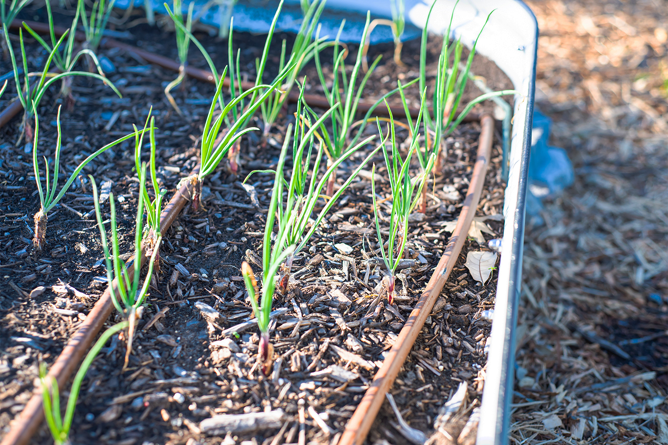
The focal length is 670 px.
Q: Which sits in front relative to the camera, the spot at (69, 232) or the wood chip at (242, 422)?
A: the wood chip at (242, 422)
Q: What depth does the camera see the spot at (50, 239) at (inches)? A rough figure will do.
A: about 21 in
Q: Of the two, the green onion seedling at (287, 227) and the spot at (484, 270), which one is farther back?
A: the spot at (484, 270)
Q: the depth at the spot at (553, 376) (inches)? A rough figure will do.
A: about 24 in
